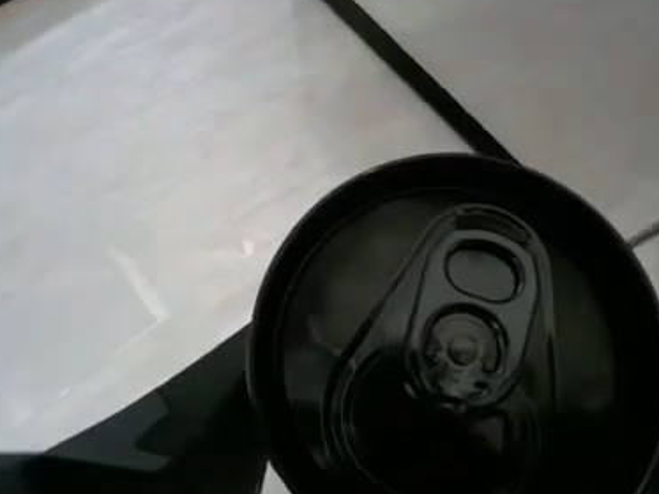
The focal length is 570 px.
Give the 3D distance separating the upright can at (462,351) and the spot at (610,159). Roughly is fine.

22 cm

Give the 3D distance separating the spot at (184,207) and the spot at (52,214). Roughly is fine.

6 cm

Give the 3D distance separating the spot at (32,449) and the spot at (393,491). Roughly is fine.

20 cm

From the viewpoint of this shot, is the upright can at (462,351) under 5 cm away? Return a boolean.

false

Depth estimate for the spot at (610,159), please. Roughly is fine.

25 cm

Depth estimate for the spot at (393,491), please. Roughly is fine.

7 cm

